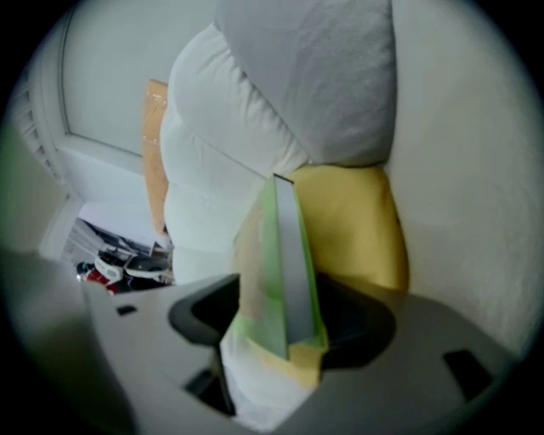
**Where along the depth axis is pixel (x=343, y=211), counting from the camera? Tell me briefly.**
The camera is separated from pixel (x=343, y=211) by 11.4 centimetres.

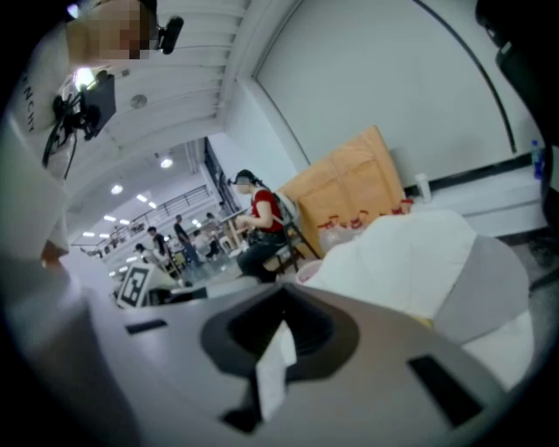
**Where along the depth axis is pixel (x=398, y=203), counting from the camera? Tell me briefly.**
The camera is separated from pixel (x=398, y=203) by 64.5 centimetres.

